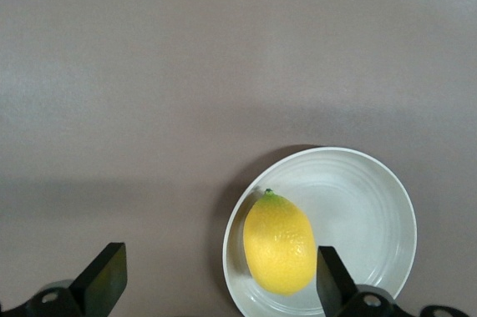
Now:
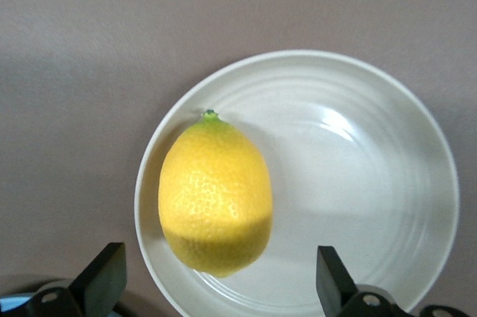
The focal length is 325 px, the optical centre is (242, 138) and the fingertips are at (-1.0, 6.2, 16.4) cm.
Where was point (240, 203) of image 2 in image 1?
[303, 250]
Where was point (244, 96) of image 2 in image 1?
[283, 173]
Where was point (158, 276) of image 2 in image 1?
[238, 301]
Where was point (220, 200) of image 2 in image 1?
[294, 249]
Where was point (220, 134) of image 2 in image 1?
[283, 206]
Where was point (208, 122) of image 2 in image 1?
[271, 198]
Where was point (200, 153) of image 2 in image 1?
[276, 220]
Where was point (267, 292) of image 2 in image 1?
[305, 302]
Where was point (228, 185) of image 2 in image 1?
[297, 239]
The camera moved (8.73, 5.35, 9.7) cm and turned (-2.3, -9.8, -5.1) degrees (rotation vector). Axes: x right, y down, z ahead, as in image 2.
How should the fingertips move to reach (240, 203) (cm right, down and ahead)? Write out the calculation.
Same point in image 1: (303, 250)
Lens distortion: small
Without the rotation = (303, 250) rotated by (2.3, 9.8, 5.1) degrees = (352, 248)
Parallax in x = 352 − 240 = 112 px
Pixels from centre = 352 − 242 = 110 px
Depth = (focal length × move right − pixels from centre × move ahead) ÷ parallax = (325 × 8.73 − 110 × 9.7) ÷ 112 = (2837.25 − 1067) ÷ 112 = 1770.25 ÷ 112 = 15.8 cm
Right of the camera = (x − centre x) × depth ÷ focal length = (240 − 242) × 15.8 ÷ 325 = -0.1 cm
Down from the camera = (y − centre y) × depth ÷ focal length = (203 − 138) × 15.8 ÷ 325 = 3.2 cm
Offset = (right, down, depth) − fingertips = (-0.1, 3.2, 15.8) − (-1.0, 6.2, 16.4) = (0.9, -3.0, -0.6) cm
Would the fingertips close on that exact spot? no
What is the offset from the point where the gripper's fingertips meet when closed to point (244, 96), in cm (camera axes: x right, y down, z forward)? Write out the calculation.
Same point in image 1: (283, 173)
Lens distortion: small
Without the rotation = (283, 173) rotated by (2.3, 9.8, 5.1) degrees = (338, 167)
Parallax in x = 338 − 244 = 94 px
Pixels from centre = 338 − 242 = 96 px
Depth = (focal length × move right − pixels from centre × move ahead) ÷ parallax = (325 × 8.73 − 96 × 9.7) ÷ 94 = (2837.25 − 931.2) ÷ 94 = 1906.05 ÷ 94 = 20.3 cm
Right of the camera = (x − centre x) × depth ÷ focal length = (244 − 242) × 20.3 ÷ 325 = 0.1 cm
Down from the camera = (y − centre y) × depth ÷ focal length = (96 − 138) × 20.3 ÷ 325 = -2.6 cm
Offset = (right, down, depth) − fingertips = (0.1, -2.6, 20.3) − (-1.0, 6.2, 16.4) = (1.1, -8.8, 3.9) cm
Would the fingertips close on that exact spot? no
